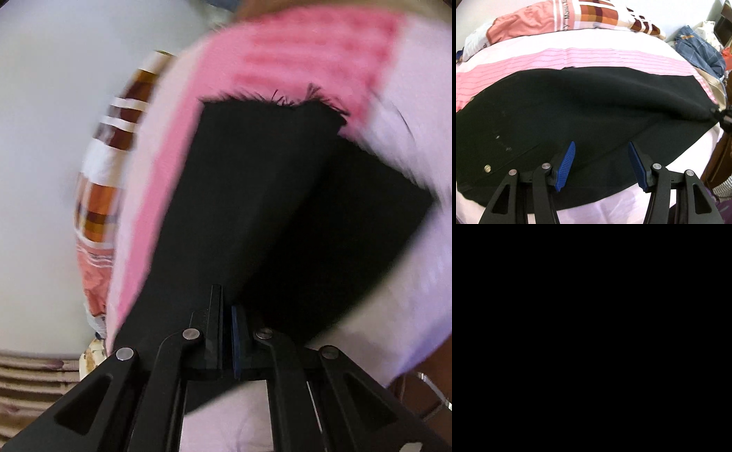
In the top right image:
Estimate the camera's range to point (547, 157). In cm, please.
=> The camera is 14.5cm from point (547, 157).
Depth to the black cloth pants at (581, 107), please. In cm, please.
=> 19.0cm, roughly.
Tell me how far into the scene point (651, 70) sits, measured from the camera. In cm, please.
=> Roughly 32.3cm.
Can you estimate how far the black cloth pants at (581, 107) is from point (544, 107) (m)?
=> roughly 0.058m
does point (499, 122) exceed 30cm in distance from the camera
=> no
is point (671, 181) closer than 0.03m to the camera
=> no
